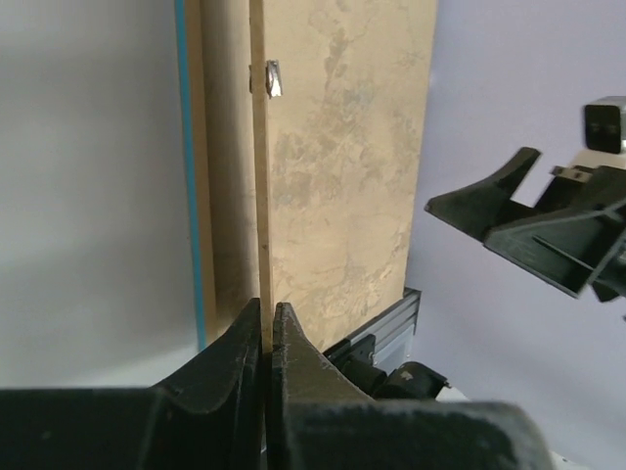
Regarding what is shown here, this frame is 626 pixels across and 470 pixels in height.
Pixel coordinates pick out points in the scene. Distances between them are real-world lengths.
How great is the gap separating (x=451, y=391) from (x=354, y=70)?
437 mm

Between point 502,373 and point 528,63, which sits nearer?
point 528,63

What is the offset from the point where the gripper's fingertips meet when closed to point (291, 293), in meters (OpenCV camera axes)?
(-0.011, 0.044, 0.353)

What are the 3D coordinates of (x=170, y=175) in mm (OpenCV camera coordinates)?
(-113, -47, 330)

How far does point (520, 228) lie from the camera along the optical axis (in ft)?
1.017

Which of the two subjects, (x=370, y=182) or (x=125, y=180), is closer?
(x=125, y=180)

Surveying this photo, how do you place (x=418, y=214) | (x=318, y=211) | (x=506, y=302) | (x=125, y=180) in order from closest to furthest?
(x=125, y=180), (x=318, y=211), (x=506, y=302), (x=418, y=214)

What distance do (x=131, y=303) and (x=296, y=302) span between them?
23.0cm

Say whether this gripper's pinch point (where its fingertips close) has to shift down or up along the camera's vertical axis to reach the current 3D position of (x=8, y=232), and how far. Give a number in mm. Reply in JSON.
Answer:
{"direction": "up", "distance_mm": 27}

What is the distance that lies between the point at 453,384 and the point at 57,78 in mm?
853

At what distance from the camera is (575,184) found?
367 millimetres

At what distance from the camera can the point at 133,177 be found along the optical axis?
30.4 cm

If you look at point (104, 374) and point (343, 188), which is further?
point (343, 188)

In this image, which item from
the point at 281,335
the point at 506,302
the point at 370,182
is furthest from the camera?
the point at 506,302

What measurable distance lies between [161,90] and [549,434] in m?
0.848

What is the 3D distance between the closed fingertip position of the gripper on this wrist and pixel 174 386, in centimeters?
7.4

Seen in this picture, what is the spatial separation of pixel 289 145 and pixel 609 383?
66.6cm

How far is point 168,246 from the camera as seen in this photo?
34.1 centimetres

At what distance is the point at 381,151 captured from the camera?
62.3 cm

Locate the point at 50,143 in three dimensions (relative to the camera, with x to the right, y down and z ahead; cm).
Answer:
(-16.3, -5.7, 25.3)

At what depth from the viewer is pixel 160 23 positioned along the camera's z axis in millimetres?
298

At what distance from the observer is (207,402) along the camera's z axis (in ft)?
0.211

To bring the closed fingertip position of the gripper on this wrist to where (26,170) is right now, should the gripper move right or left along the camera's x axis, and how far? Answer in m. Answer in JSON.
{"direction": "left", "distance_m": 0.159}

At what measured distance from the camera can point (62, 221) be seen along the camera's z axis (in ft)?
0.877

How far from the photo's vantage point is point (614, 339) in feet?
2.260

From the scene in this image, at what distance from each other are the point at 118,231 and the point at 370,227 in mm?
407

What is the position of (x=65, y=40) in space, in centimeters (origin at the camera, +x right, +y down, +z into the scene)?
(-15.2, -11.9, 24.9)
